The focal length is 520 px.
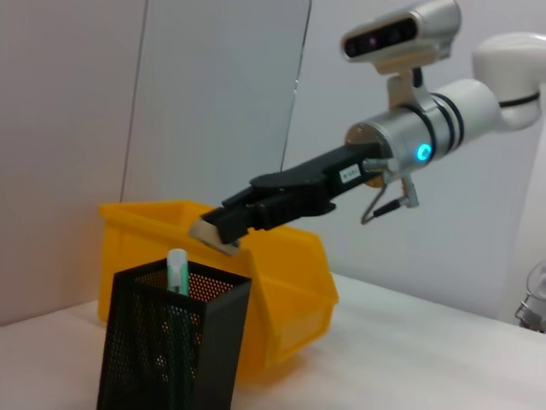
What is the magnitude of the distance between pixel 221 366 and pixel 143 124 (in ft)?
1.079

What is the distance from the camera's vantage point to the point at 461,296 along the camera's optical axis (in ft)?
2.724

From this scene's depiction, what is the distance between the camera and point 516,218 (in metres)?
0.796

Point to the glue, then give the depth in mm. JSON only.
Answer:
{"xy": [177, 270], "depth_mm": 384}

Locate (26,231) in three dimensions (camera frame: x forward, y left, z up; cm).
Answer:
(48.7, 22.3, -2.2)

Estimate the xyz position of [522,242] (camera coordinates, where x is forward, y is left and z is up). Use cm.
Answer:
(230.1, -111.9, -15.1)

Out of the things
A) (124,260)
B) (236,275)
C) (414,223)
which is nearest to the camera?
(236,275)

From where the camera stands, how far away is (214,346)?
1.119 ft

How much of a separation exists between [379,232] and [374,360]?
352 mm

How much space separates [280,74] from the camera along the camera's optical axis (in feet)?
2.795

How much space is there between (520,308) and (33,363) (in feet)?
6.213

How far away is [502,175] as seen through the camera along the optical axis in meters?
0.797

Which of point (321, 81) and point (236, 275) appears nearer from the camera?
point (236, 275)

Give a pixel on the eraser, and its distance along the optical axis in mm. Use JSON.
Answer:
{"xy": [212, 234], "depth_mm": 358}

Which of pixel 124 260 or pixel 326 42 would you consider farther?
pixel 326 42

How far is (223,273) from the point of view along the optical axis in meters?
0.386

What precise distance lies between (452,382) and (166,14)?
49.7 cm

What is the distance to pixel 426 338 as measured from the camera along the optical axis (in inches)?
25.22

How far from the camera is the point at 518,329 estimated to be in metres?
0.740
